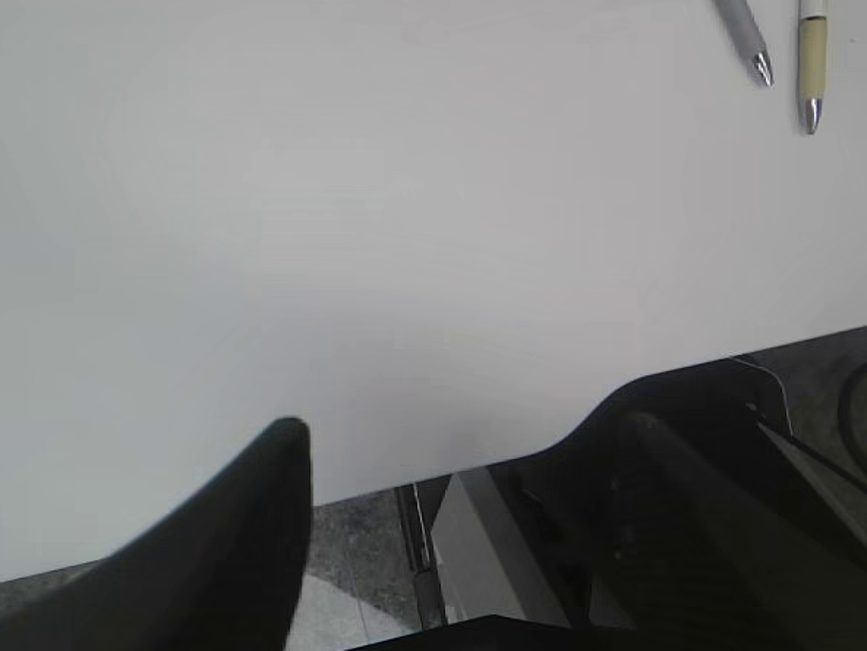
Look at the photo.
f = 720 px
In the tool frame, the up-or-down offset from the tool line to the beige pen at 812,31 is six centimetres up.
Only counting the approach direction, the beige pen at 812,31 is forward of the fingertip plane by twenty-seven centimetres.
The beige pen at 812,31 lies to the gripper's right.
